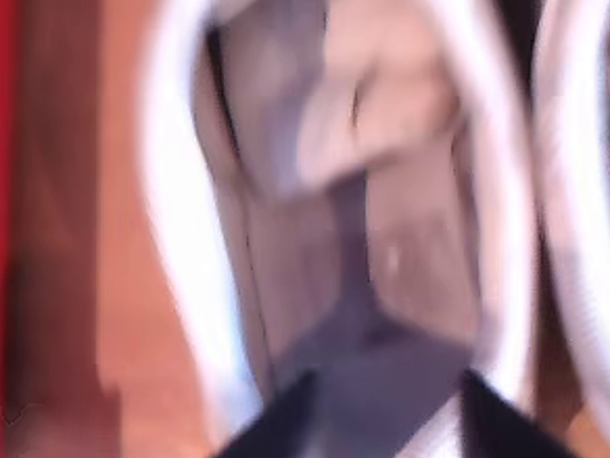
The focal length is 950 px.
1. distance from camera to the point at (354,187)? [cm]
Roughly 23.7 centimetres from the viewpoint.
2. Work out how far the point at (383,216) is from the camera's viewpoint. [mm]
236 millimetres, roughly.
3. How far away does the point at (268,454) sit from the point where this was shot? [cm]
About 10.5 centimetres from the camera.
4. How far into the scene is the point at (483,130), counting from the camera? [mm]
190 millimetres, roughly.
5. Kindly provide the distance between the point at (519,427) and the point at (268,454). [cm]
Roughly 2.9 centimetres.
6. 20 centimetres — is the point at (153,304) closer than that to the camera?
No
